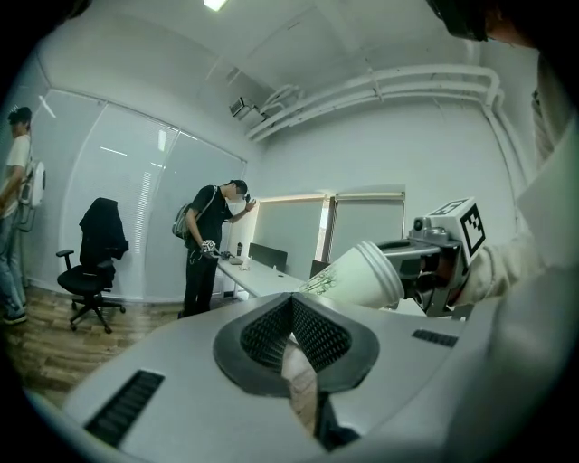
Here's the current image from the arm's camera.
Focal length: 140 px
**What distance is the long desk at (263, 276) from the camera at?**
4.4 ft

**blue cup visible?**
no

